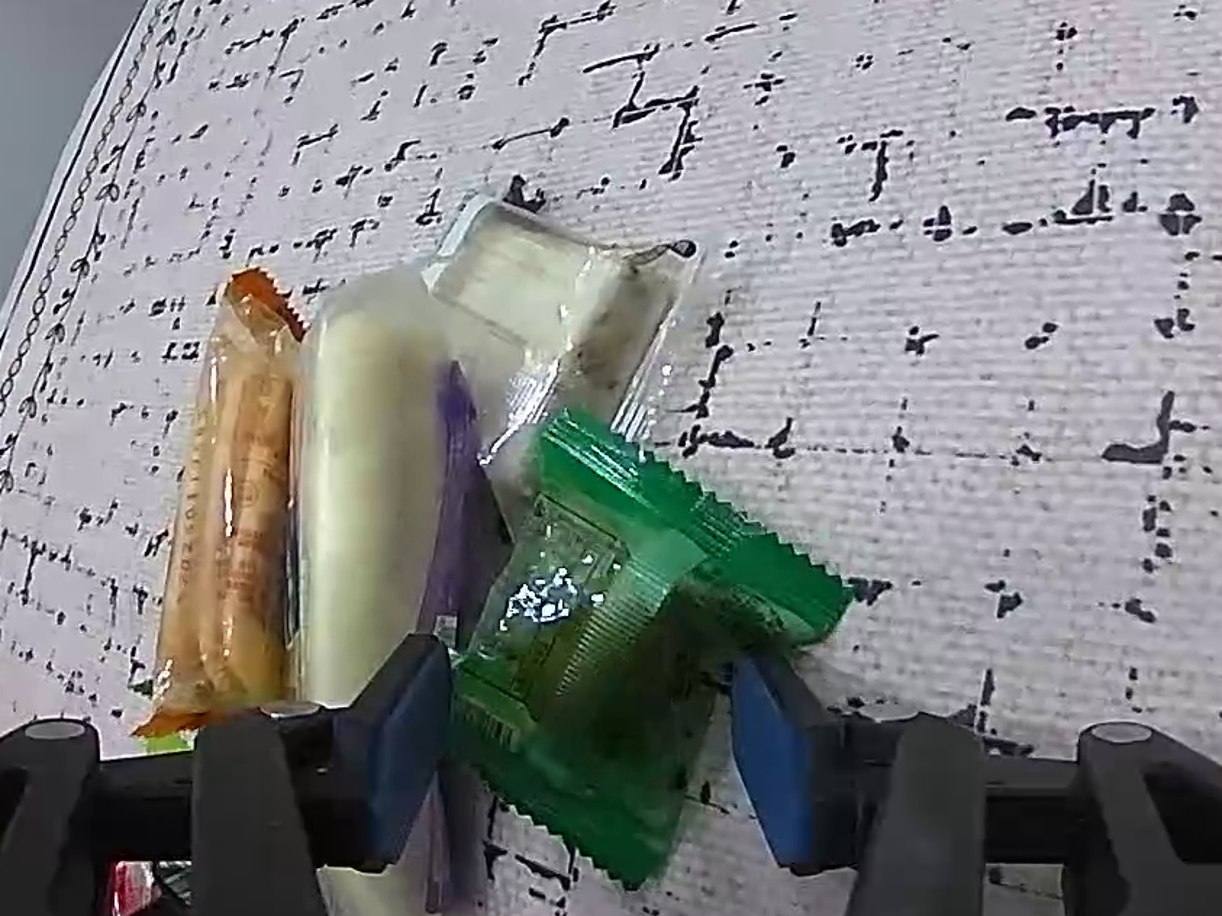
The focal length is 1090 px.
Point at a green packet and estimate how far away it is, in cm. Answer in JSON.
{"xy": [632, 583], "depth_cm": 14.4}
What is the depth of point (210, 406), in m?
0.222
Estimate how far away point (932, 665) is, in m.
0.145
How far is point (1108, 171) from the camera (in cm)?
15.5
